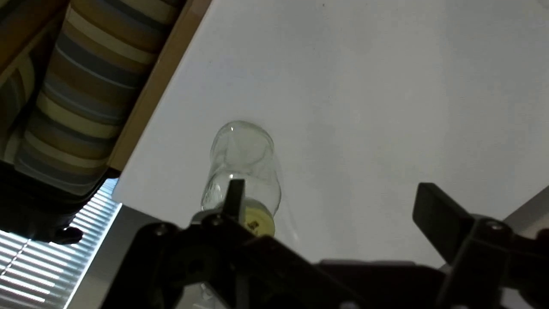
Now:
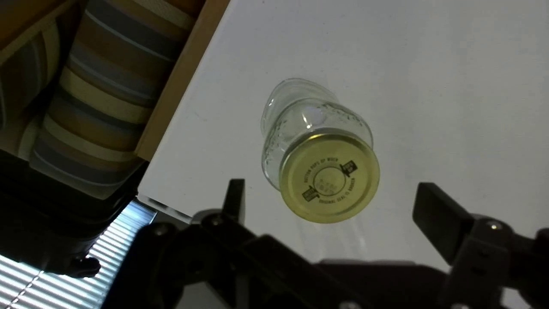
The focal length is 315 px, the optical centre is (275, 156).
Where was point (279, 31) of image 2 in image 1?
[223, 83]
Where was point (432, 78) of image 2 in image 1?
[349, 121]
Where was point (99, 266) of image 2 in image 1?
[81, 234]
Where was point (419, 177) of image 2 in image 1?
[339, 191]
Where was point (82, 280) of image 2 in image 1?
[66, 245]
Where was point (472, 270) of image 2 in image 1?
on the gripper
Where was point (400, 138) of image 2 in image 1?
[324, 164]
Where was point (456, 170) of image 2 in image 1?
[368, 187]
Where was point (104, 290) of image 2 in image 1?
[86, 253]
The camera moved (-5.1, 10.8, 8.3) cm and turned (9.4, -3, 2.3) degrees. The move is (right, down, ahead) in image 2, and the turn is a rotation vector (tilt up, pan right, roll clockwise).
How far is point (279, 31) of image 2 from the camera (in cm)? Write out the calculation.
Match in image 1: (223, 83)
Lens distortion: small
Without the rotation = (223, 83) rotated by (-9.4, 3, -2.3) degrees = (239, 138)
Shift in y = 138 - 31 = 107 px
Pixels from centre = 138 - 156 = -18 px
Depth = (focal length * move down - pixels from centre * move ahead) / shift = (315 * 10.8 - (-18) * 8.3) / 107 = (3402 - (-149.4)) / 107 = 3551.4 / 107 = 33.2 cm
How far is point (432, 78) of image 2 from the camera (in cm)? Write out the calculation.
Match in image 1: (349, 121)
Lens distortion: small
Without the rotation = (349, 121) rotated by (-9.4, 3, -2.3) degrees = (366, 169)
Shift in y = 169 - 78 = 91 px
Pixels from centre = 169 - 156 = 13 px
Depth = (focal length * move down - pixels from centre * move ahead) / shift = (315 * 10.8 - 13 * 8.3) / 91 = (3402 - 107.9) / 91 = 3294.1 / 91 = 36.2 cm
